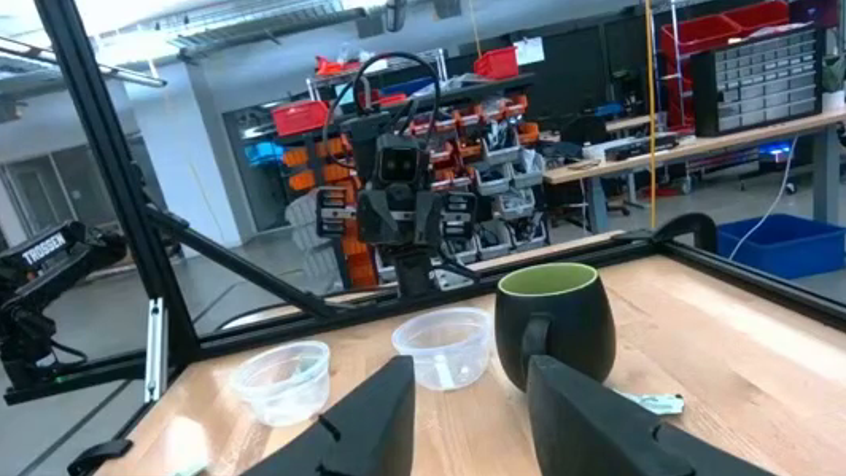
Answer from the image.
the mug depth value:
37.7 centimetres
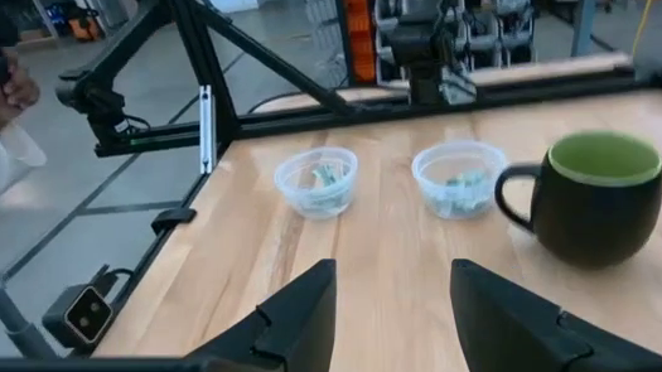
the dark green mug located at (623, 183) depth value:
30.9 centimetres
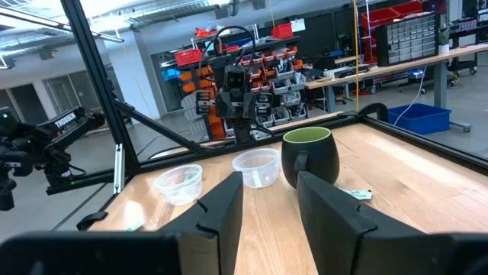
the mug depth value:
37.5 centimetres
